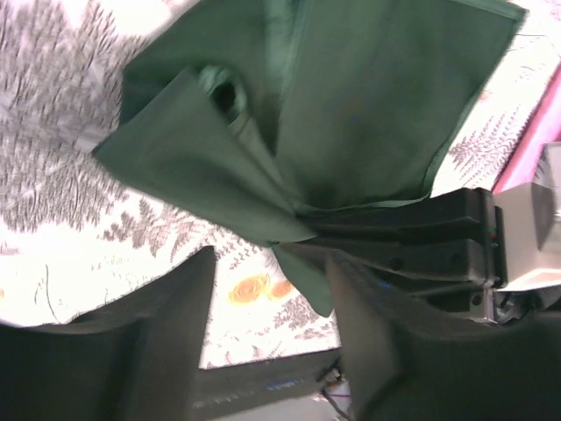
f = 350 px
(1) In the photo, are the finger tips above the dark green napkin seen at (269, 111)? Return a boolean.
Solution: false
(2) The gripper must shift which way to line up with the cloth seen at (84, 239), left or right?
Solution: left
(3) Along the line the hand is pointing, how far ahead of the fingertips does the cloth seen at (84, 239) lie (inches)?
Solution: 0.9
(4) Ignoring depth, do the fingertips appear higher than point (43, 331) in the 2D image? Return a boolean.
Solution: true
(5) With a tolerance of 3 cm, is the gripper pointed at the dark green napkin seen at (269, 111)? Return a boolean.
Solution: true
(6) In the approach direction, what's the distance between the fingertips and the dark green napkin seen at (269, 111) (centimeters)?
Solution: 7.9
